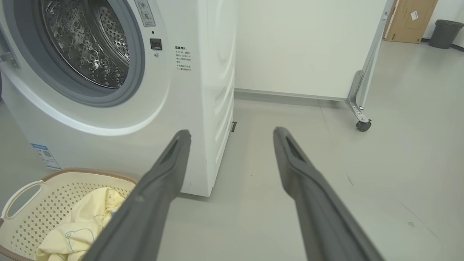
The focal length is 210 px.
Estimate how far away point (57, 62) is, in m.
0.495
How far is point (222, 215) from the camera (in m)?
0.579
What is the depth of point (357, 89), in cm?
101.2
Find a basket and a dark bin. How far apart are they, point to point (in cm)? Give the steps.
Basket: at (25, 205), depth ≈ 45.9 cm
Dark bin: at (445, 34), depth ≈ 232.7 cm
Difference in the image plane ≈ 310.8 cm
Depth difference = 232.7 - 45.9 = 186.8 cm
Total distance = sqrt(difference in the image plane^2 + depth difference^2) = sqrt(310.8^2 + 186.8^2) = 362.6 cm
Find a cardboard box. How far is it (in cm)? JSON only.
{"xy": [414, 9], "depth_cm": 230.5}
